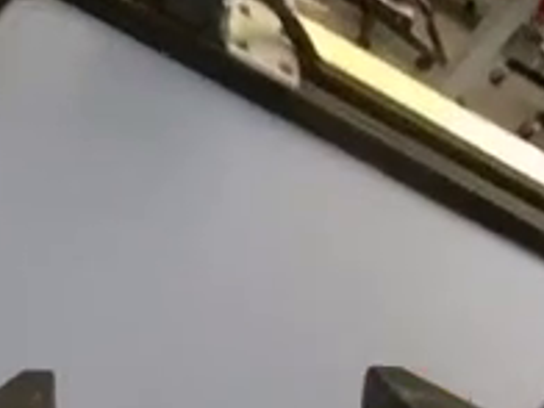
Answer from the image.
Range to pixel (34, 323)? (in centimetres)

Estimated at 31.9 centimeters.

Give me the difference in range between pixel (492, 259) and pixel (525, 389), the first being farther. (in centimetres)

By about 9.4 centimeters.

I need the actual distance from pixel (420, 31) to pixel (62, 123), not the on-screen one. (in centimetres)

The distance is about 327.5 centimeters.

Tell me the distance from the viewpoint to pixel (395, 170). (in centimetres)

Around 58.0 centimeters.

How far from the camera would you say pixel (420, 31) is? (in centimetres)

357.7 centimeters from the camera.

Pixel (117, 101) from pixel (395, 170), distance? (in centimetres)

Approximately 19.5 centimeters.

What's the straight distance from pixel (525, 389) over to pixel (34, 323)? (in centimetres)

That's roughly 28.1 centimeters.

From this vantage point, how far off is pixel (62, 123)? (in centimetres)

Maybe 42.2 centimeters.

